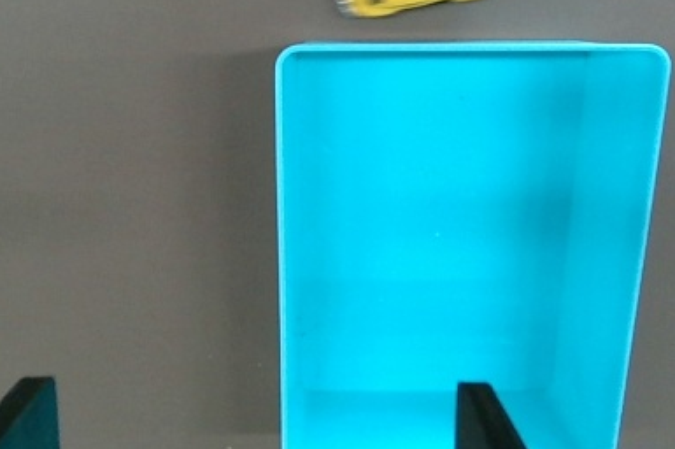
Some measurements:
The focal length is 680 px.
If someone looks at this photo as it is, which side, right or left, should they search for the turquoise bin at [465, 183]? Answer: Right.
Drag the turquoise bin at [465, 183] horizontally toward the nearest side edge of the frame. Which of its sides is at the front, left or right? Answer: Right.
